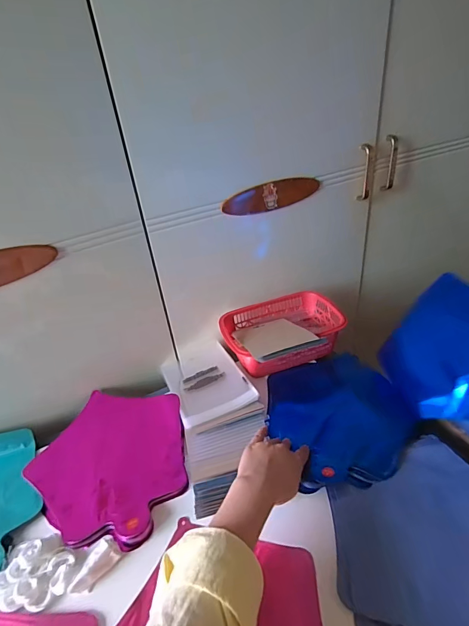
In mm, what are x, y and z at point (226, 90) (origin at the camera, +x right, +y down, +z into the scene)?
(-15, -417, 690)

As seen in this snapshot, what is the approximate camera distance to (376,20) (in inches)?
23.67

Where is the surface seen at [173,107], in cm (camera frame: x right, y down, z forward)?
(-11.5, -39.1, 70.0)

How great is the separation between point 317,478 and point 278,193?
0.46 m

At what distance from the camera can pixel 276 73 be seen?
668 millimetres

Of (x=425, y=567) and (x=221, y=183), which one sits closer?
(x=425, y=567)

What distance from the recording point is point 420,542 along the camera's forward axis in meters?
0.42

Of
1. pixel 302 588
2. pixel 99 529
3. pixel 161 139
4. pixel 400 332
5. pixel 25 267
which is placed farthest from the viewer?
pixel 161 139

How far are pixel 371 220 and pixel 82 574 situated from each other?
790 millimetres

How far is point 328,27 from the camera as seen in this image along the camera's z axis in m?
0.62

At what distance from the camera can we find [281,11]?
2.037 ft

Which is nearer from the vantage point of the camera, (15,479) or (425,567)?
(425,567)

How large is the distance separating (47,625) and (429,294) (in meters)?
0.67

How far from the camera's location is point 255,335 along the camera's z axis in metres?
0.71

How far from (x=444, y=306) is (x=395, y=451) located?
0.24 m

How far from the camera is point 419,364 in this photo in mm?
596

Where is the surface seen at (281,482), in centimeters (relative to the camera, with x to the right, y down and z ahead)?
(5.4, 19.6, 42.4)

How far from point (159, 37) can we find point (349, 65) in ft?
1.11

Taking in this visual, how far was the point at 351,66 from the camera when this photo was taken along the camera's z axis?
0.64 metres

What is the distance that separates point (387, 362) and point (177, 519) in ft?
1.39

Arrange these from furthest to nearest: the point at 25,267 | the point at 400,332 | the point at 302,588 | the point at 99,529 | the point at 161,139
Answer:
the point at 161,139
the point at 400,332
the point at 25,267
the point at 99,529
the point at 302,588

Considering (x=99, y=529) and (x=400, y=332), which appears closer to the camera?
(x=99, y=529)

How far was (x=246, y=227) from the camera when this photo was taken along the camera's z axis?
764 millimetres
